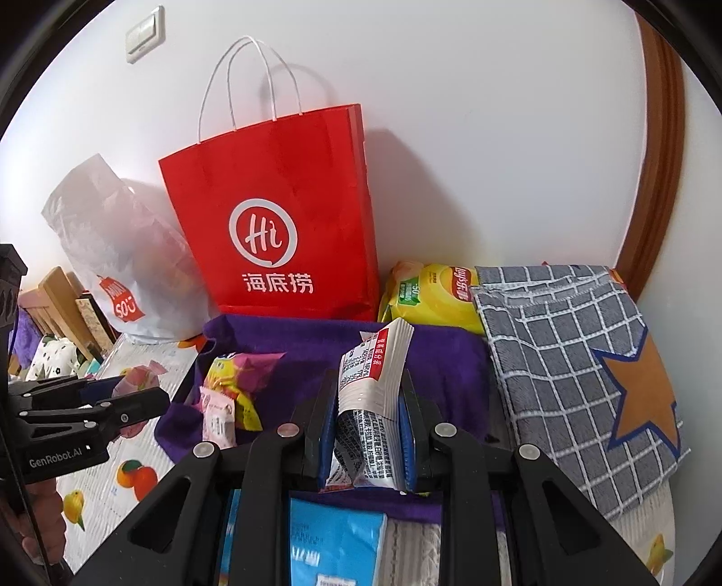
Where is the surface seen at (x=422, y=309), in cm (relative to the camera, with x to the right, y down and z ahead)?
(6.9, 0.4, 33.5)

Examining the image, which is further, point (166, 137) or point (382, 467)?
point (166, 137)

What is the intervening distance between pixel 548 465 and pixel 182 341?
1.563 feet

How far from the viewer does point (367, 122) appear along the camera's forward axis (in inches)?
11.34

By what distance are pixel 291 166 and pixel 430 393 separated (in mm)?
263

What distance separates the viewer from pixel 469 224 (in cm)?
36.5

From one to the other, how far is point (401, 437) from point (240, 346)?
1.085 feet

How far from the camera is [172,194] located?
24.4 centimetres

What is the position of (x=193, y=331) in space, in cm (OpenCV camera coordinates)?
(-26.9, 3.8, 37.5)

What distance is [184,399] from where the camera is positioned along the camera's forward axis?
0.27 metres

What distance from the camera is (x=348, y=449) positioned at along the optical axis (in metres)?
0.09

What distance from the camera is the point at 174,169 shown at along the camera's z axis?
0.731 feet

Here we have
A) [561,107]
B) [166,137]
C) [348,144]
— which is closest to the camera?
[348,144]

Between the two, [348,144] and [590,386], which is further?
[590,386]

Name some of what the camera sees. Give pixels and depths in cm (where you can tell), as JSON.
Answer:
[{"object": "purple cloth", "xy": [451, 356], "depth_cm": 29.6}, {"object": "star", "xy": [642, 392]}, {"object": "white printed snack packet", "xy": [372, 392], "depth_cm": 9.0}, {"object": "yellow chips bag", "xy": [433, 292], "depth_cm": 34.7}, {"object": "blue-and-white box", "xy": [333, 541], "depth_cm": 13.7}]

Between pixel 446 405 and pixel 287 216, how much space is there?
0.817 feet

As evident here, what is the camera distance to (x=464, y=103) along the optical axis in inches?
10.10

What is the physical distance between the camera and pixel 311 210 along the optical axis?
0.25 metres
